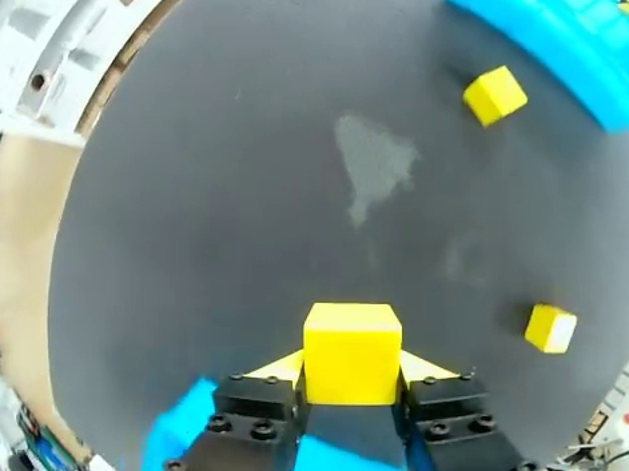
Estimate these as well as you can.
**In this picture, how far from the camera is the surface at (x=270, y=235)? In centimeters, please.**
approximately 19.1 cm

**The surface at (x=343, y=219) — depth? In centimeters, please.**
approximately 18.6 cm

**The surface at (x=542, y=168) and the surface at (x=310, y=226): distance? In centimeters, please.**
approximately 19.2 cm

